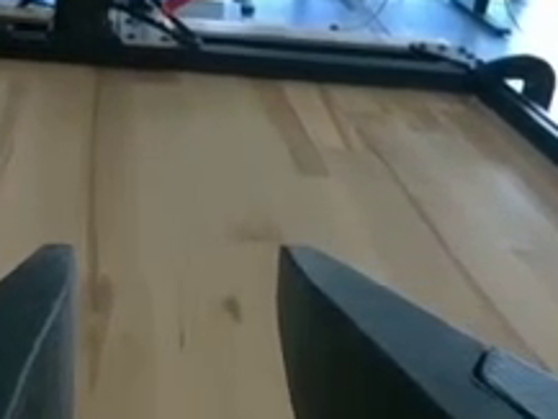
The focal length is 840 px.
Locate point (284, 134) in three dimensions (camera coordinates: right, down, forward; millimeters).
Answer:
(2, -57, 650)

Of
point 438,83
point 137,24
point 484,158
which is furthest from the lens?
point 438,83

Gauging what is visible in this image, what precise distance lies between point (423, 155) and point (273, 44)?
0.719 feet

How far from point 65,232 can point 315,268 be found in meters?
0.377

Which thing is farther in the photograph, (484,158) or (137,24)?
(137,24)

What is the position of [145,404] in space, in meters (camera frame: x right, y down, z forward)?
(-0.056, 0.081, 0.351)

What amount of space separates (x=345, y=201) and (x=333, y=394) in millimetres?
468

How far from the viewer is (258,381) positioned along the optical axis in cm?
37.9

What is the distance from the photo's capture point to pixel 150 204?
20.12 inches

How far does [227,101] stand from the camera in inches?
27.45

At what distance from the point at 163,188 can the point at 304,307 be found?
43.6 centimetres

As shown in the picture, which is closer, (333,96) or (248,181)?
(248,181)

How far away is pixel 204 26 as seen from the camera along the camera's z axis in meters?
0.825

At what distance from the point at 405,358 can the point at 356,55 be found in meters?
0.755

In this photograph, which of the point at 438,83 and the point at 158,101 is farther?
the point at 438,83

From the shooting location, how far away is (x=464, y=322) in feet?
1.491

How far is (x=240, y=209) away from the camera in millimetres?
525

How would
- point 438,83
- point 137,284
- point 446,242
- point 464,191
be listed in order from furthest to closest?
point 438,83 → point 464,191 → point 446,242 → point 137,284

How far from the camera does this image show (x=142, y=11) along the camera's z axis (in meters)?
0.745

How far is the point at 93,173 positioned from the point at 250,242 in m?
0.120

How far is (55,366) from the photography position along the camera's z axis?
8.1cm

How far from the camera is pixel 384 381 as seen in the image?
8.4cm

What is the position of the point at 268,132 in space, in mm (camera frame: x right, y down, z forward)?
(-10, -59, 651)
